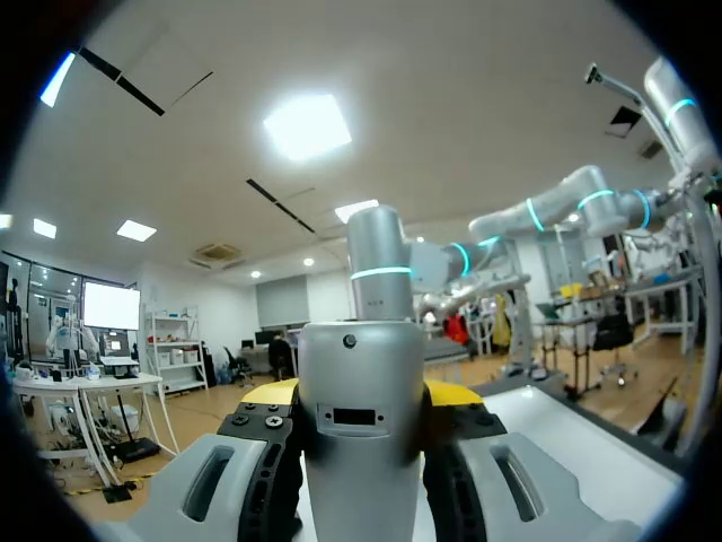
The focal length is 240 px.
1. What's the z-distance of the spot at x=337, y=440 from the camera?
0.2 feet
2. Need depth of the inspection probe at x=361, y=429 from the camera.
0.2 feet
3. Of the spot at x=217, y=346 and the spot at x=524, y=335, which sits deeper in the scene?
the spot at x=217, y=346
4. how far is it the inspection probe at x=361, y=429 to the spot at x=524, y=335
7.8 feet
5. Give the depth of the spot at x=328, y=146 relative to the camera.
6.2 feet
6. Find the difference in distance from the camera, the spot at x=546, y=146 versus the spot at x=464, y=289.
1.3 feet
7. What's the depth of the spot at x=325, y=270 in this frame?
17.5 feet
